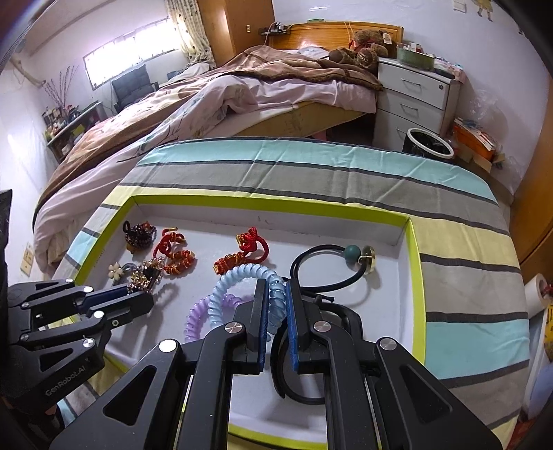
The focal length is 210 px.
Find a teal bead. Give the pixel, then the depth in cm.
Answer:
[352, 254], 14.6 cm

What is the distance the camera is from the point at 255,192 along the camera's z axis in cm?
21.9

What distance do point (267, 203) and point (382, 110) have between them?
1.152 meters

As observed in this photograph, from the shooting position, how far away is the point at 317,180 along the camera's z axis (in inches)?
8.61

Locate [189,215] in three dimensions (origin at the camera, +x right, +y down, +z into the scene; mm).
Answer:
(-84, -17, 198)

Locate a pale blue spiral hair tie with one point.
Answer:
(242,277)

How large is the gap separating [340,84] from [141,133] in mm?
865

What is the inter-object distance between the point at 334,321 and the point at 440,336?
0.278 feet

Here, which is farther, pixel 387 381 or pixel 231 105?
pixel 231 105

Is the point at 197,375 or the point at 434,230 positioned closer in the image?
the point at 197,375

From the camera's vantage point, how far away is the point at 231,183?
23.4 cm

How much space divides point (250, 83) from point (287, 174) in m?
0.664

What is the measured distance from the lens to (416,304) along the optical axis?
3.95 inches

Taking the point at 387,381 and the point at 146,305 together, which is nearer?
the point at 387,381

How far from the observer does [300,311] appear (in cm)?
9.0

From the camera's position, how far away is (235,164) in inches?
10.14

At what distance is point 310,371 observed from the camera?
0.065 meters

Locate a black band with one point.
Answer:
[304, 374]

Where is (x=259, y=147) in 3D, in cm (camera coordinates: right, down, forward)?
(-2.1, -11.6, 27.3)

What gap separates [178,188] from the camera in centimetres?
24.8
